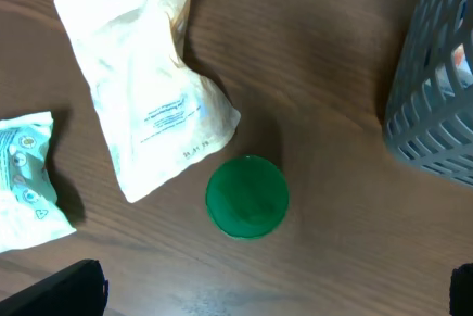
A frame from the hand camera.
Question: Suppose the white pouch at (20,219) and the green plastic lid switched positions. On which side of the green plastic lid would the white pouch then be, right or left?
Answer: right

Question: Suppose this photo were printed on window glass so it reads correctly from indoors. Seen from outdoors, is the white pouch to the right or left of the green plastic lid?
Answer: right

